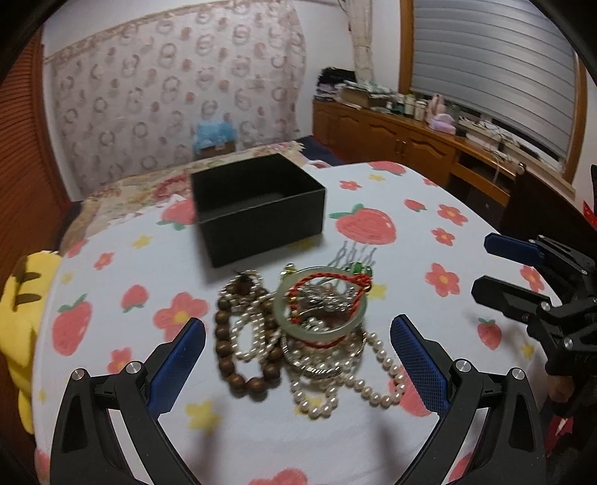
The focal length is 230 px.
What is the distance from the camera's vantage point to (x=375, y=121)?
4.596ft

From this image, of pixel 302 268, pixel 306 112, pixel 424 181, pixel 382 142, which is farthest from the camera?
pixel 306 112

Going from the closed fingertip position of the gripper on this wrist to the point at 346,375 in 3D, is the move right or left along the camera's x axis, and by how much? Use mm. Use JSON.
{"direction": "right", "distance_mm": 35}

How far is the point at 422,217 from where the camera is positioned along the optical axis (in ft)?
0.959

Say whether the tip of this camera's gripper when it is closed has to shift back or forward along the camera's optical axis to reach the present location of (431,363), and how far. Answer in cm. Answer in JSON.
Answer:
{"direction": "back", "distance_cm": 6.2}

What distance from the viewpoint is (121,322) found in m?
0.168

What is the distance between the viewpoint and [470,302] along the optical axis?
18.6 cm

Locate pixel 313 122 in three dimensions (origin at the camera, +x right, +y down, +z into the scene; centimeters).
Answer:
(15.5, -136.1, 209.5)

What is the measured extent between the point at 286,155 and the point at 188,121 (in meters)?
1.099

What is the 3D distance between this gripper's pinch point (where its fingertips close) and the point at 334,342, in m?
0.043

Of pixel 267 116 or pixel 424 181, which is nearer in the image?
pixel 424 181

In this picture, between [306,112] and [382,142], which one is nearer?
[382,142]

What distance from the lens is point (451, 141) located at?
94.4 centimetres

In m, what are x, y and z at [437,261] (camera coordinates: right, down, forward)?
(0.159, 0.009, 0.229)

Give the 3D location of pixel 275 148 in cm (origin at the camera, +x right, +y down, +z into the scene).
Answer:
(-13.8, -65.3, 131.2)

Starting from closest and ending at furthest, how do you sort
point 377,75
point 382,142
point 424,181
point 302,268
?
point 302,268, point 424,181, point 382,142, point 377,75

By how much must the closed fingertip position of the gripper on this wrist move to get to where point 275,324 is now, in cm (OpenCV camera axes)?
(-1.7, 1.8, 3.7)

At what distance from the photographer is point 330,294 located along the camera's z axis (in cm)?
19.2

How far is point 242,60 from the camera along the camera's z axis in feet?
4.604

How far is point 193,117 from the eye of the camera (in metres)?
1.573

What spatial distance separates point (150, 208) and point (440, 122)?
5.352 ft

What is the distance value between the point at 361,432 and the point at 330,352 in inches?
2.56

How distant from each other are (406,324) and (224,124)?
2.130 m

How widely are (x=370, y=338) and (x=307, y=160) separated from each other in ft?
3.819

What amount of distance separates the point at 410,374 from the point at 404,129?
5.099 feet

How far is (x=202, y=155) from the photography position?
63.79 inches

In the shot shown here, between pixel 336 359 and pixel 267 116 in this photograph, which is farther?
pixel 267 116
